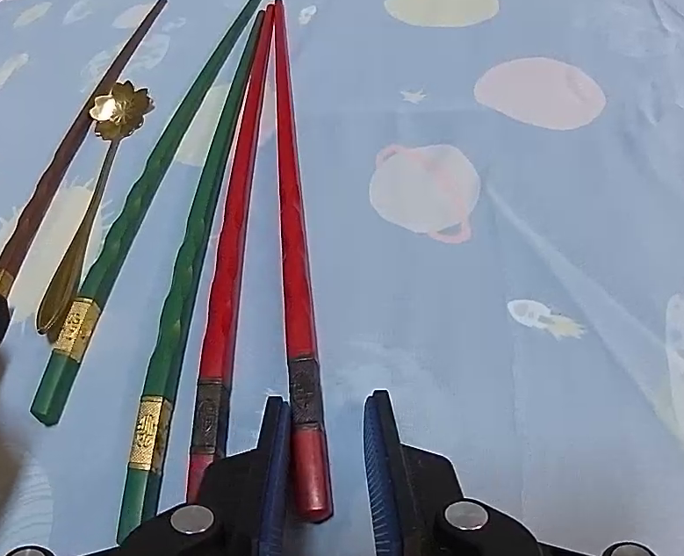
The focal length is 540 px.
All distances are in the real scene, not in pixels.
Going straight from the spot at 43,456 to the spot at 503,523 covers 122 millimetres.
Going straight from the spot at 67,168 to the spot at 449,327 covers 165 millimetres.
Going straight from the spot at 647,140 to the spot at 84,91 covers 246 millimetres.
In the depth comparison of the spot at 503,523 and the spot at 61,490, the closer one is the spot at 503,523.
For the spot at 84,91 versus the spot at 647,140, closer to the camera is the spot at 647,140.
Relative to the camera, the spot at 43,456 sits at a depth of 130 millimetres.
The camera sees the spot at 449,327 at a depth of 136 millimetres.
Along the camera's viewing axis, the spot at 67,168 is 201 millimetres out.
